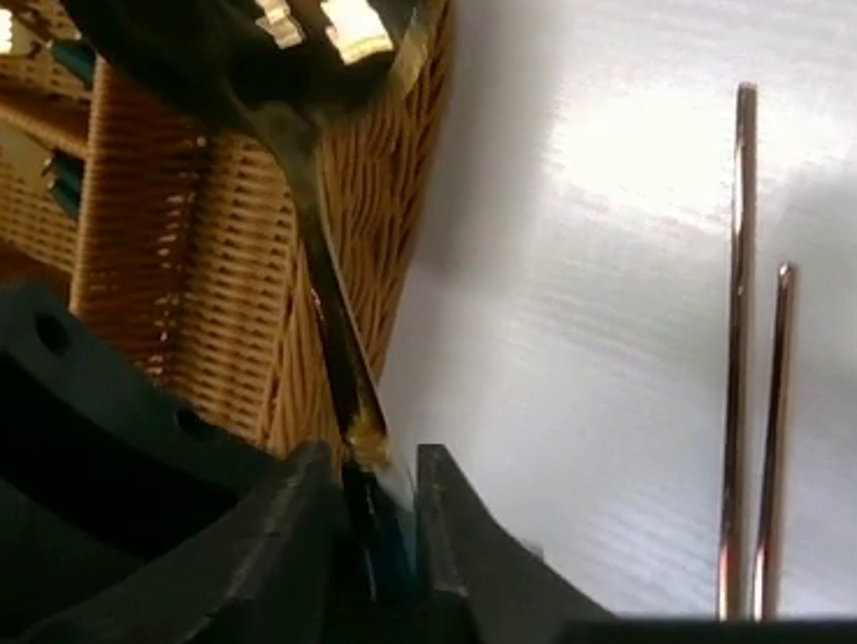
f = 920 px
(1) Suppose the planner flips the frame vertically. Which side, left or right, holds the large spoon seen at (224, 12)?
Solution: Left.
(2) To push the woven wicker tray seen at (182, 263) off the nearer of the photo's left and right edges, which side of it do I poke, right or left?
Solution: Right.
